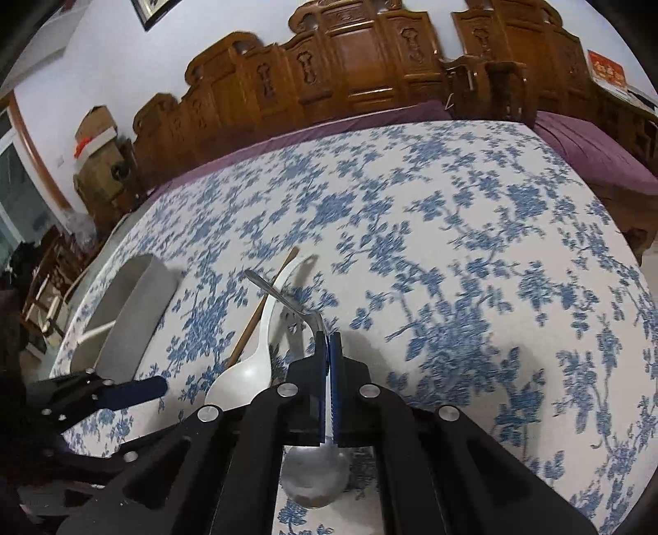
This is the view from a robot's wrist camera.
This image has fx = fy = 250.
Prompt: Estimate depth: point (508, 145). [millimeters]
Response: 285 millimeters

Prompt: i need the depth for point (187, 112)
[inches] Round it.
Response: 44 inches

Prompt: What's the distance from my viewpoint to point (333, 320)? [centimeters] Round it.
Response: 19 centimeters

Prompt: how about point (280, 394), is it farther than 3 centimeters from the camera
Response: Yes

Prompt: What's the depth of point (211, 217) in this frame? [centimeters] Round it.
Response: 40 centimeters

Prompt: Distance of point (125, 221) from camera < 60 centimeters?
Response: No

